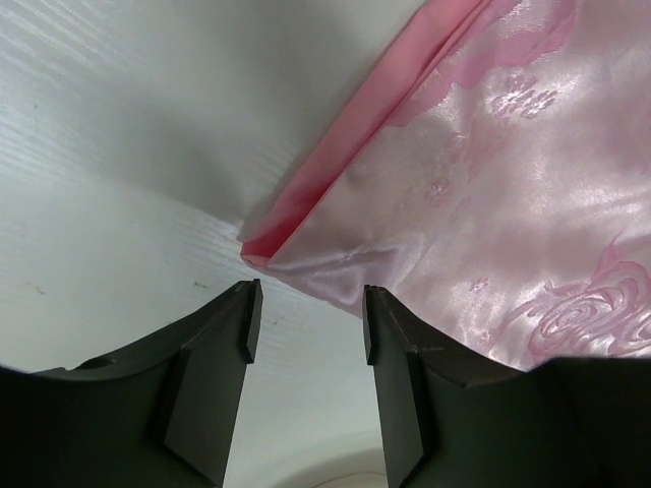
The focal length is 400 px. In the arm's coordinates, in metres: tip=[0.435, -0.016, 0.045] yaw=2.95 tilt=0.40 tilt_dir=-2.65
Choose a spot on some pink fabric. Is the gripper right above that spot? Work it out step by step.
Pink fabric: pixel (478, 185)
Spot straight below the gripper: (292, 252)
Error right in the picture ≈ 0.085 m
Error up in the picture ≈ 0.020 m
Picture right, in the arm's axes = (cos(yaw), sin(yaw)) = (cos(2.95), sin(2.95)) = (-0.982, 0.190)
Picture up, in the arm's axes = (-sin(yaw), cos(yaw)) = (-0.190, -0.982)
Move = error right × picture right + error up × picture up = 0.085 × (-0.982, 0.190) + 0.020 × (-0.190, -0.982) = (-0.087, -0.003) m
New position = tip + move = (0.435, -0.016) + (-0.087, -0.003) = (0.348, -0.019) m
Distance to move = √((-0.087)² + (-0.003)²) = 0.087 m
Lined up (within 0.02 m)? 0.087 ≥ 0.02, so no
